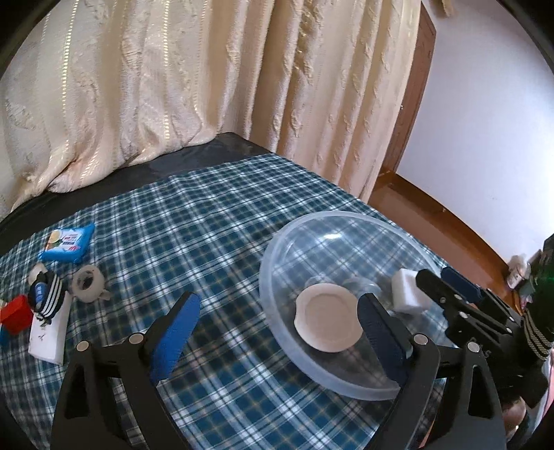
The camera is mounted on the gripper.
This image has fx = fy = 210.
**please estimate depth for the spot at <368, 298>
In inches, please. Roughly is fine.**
The camera is 4 inches from the spot at <368, 298>.

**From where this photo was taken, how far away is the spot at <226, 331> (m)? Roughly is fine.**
0.17 metres.

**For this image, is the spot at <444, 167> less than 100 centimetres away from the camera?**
Nope

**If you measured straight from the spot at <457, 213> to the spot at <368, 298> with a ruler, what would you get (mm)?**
Roughly 2649 millimetres.

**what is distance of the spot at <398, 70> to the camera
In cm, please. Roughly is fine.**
I'd say 76 centimetres.

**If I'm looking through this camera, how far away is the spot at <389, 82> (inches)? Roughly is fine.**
Estimated at 31 inches.

